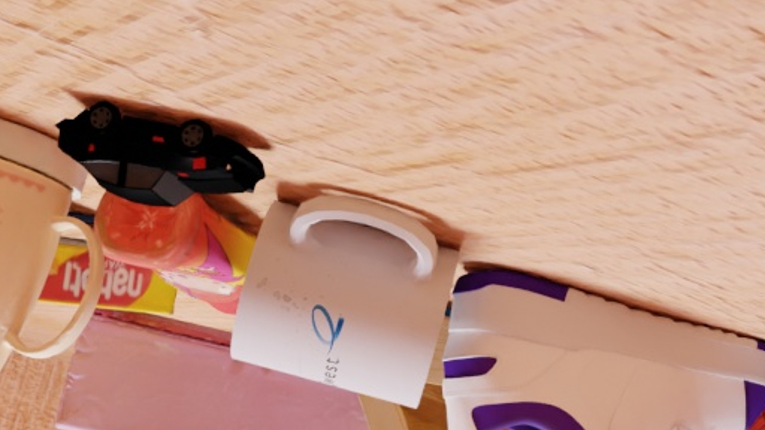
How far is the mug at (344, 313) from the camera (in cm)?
68.0
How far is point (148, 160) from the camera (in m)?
0.58
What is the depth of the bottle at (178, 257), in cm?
76.8
